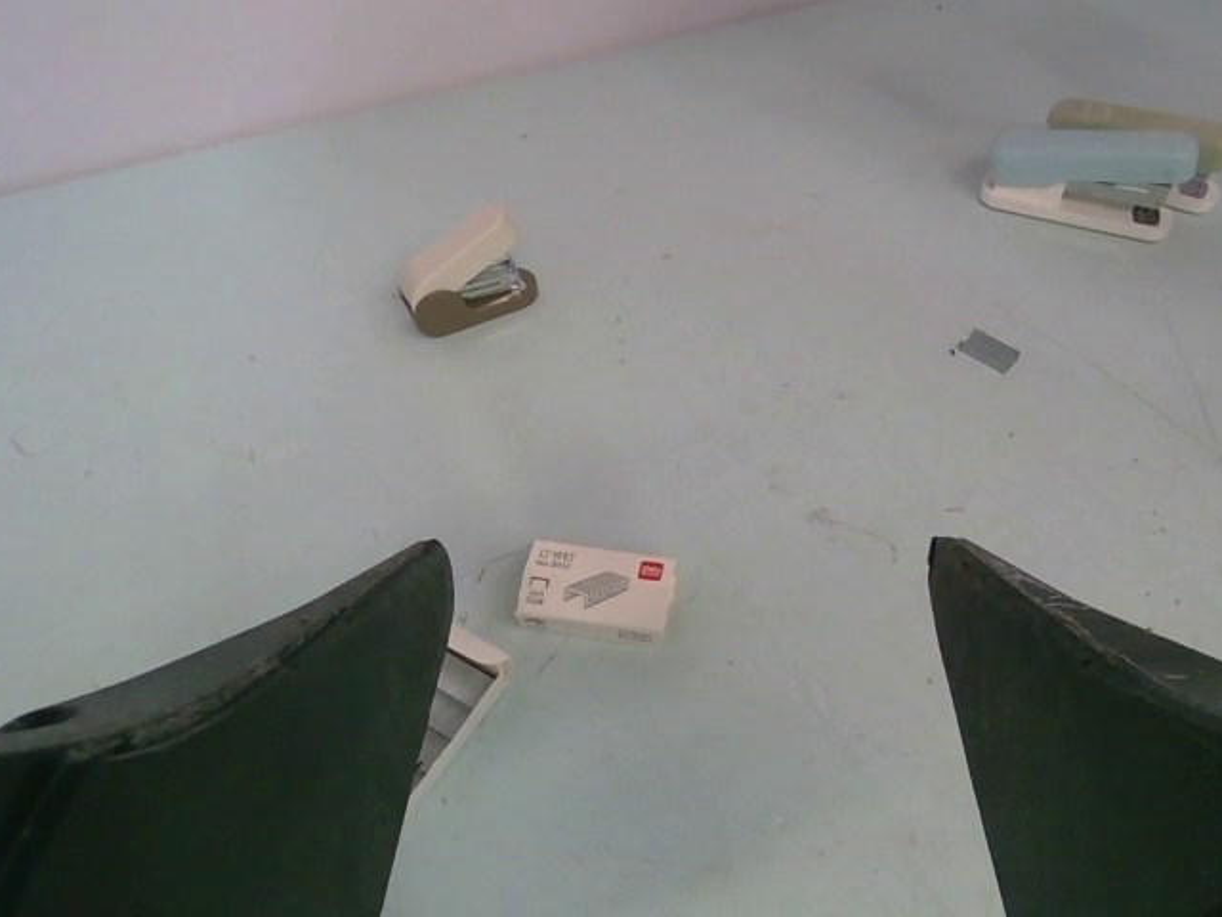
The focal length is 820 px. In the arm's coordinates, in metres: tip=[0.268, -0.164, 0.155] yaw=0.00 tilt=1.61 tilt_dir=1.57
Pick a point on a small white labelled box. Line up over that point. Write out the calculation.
Small white labelled box: pixel (596, 593)
Going straight down, the gripper lands at: (696, 827)
Offset right in the picture: about -0.035 m
Offset up in the picture: about 0.075 m
Picture right, in the arm's axes = (cos(yaw), sin(yaw)) = (cos(0.00), sin(0.00)) = (1.000, 0.000)
Picture up, in the arm's axes = (-sin(yaw), cos(yaw)) = (0.000, 1.000)
Move = offset right * picture right + offset up * picture up = -0.035 * (1.000, 0.000) + 0.075 * (0.000, 1.000) = (-0.035, 0.075) m
New position = tip + move = (0.268, -0.164) + (-0.035, 0.075) = (0.233, -0.089) m
Distance to move = sqrt((-0.035)^2 + 0.075^2) = 0.083 m
Lined up already (within 0.02 m)? 0.083 >= 0.02, so no
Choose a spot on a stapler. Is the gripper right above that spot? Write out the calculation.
Stapler: pixel (1091, 180)
Going straight down, the gripper lands at: (696, 827)
Offset right in the picture: about 0.216 m
Offset up in the picture: about 0.326 m
Picture right, in the arm's axes = (cos(yaw), sin(yaw)) = (cos(0.00), sin(0.00)) = (1.000, 0.000)
Picture up, in the arm's axes = (-sin(yaw), cos(yaw)) = (0.000, 1.000)
Move = offset right * picture right + offset up * picture up = 0.216 * (1.000, 0.000) + 0.326 * (0.000, 1.000) = (0.216, 0.326) m
New position = tip + move = (0.268, -0.164) + (0.216, 0.326) = (0.484, 0.162) m
Distance to move = sqrt(0.216^2 + 0.326^2) = 0.391 m
Lined up (within 0.02 m)? 0.391 >= 0.02, so no
